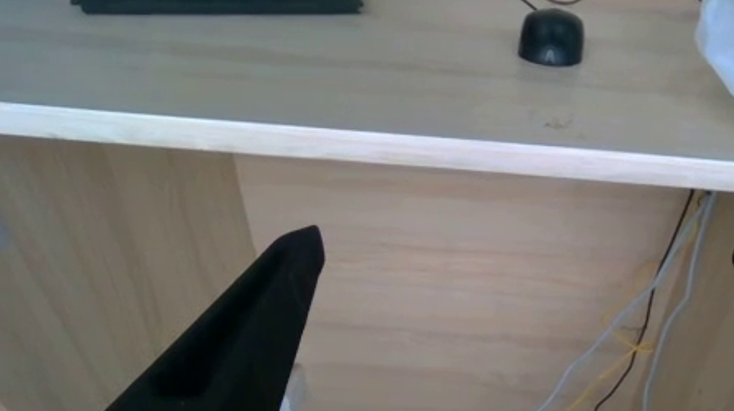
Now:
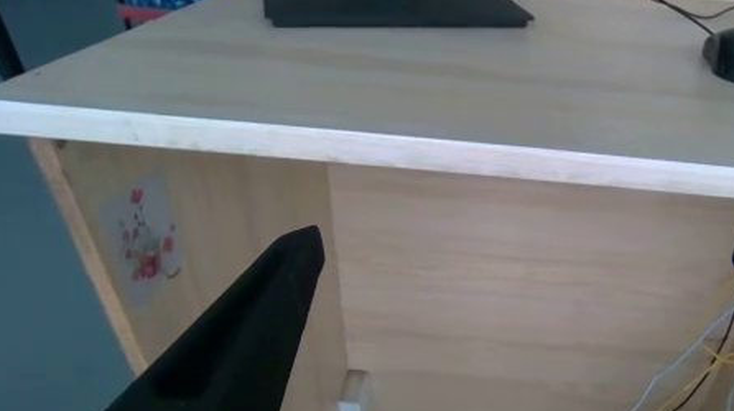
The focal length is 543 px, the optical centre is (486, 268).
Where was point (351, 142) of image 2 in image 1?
[107, 116]
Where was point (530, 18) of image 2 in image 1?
[360, 5]
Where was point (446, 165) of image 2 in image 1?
[200, 138]
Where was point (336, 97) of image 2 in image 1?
[111, 76]
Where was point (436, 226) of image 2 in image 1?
[347, 216]
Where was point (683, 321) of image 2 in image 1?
[603, 311]
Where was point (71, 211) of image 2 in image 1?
out of view
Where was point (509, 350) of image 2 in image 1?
[434, 341]
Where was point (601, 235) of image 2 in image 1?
[510, 225]
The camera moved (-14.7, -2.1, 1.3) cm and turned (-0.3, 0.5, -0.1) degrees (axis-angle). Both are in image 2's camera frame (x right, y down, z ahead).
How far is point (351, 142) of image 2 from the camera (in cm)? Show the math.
Same point in image 1: (107, 116)
Lens distortion: small
Without the rotation = (107, 116) rotated by (0.3, -0.5, 0.1) degrees = (100, 111)
Shift in x = 100 - 351 = -251 px
Pixels from centre = 100 - 486 = -386 px
Depth = (focal length × move right - pixels from centre × move ahead) / shift = (543 × (-14.7) - (-386) × 1.3) / (-251) = (-7982.1 - (-501.8)) / (-251) = -7480.3 / (-251) = 29.8 cm
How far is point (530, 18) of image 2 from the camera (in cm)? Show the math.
Same point in image 1: (360, 5)
Lens distortion: small
Without the rotation = (360, 5) rotated by (0.3, -0.5, 0.1) degrees = (355, 1)
Shift in x = 355 - 530 = -175 px
Pixels from centre = 355 - 486 = -131 px
Depth = (focal length × move right - pixels from centre × move ahead) / shift = (543 × (-14.7) - (-131) × 1.3) / (-175) = (-7982.1 - (-170.3)) / (-175) = -7811.8 / (-175) = 44.6 cm
